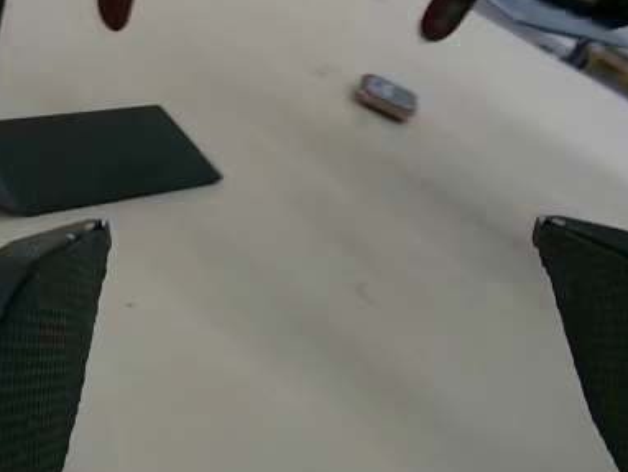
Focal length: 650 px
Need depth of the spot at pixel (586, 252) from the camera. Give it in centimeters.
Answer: 9.1 cm
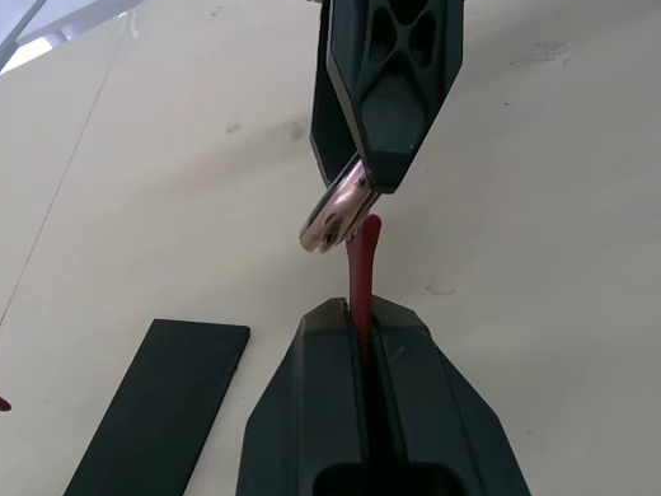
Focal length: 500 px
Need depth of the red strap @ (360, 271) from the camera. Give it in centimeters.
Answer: 8.3 cm
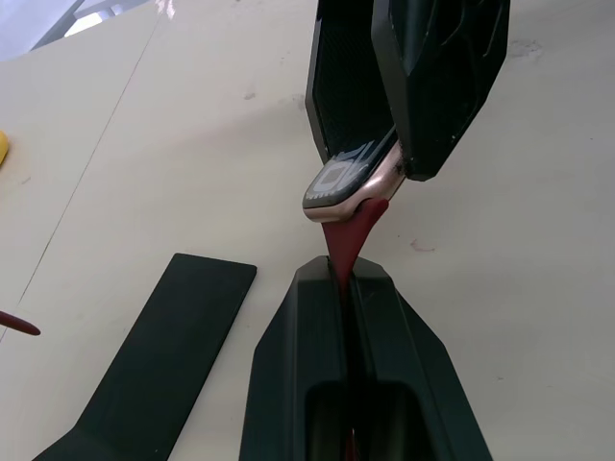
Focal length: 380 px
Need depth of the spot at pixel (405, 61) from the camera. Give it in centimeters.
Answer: 6.8 cm
